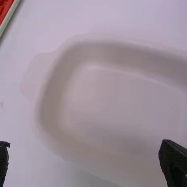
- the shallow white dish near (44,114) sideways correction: 5 centimeters left
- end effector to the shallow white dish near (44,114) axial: 8 centimeters
